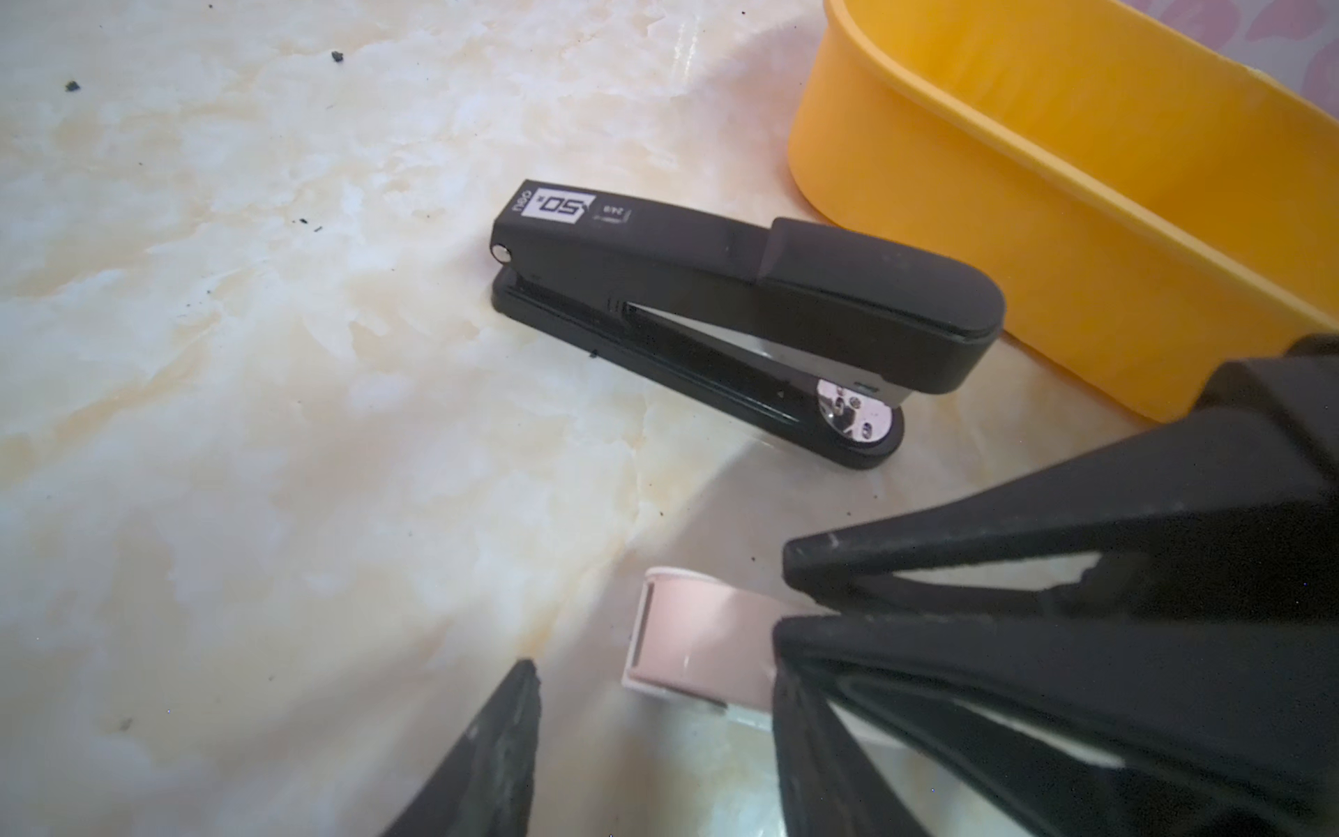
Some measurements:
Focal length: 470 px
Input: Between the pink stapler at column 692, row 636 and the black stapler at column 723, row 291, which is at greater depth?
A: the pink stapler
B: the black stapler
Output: B
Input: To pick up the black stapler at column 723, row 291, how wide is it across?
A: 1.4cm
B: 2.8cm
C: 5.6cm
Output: C
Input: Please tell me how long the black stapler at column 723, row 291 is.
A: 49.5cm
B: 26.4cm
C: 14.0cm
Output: C
